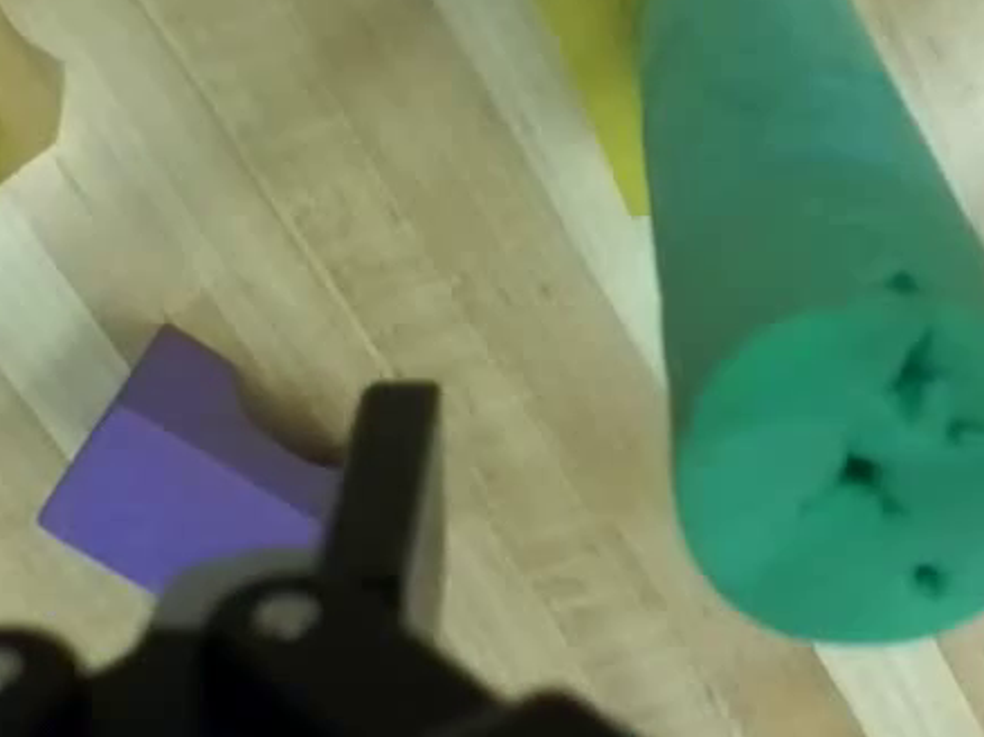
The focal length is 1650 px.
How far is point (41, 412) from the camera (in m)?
0.383
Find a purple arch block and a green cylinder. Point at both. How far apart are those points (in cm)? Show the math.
Purple arch block: at (180, 490), depth ≈ 34.3 cm
Green cylinder: at (870, 401), depth ≈ 15.1 cm
Difference in the image plane ≈ 11.7 cm
Depth difference = 34.3 − 15.1 = 19.2 cm
Distance = √(difference in the image plane² + depth difference²) = √(11.7² + 19.2²) = 22.5 cm
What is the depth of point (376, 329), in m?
0.373
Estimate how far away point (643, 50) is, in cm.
26.7
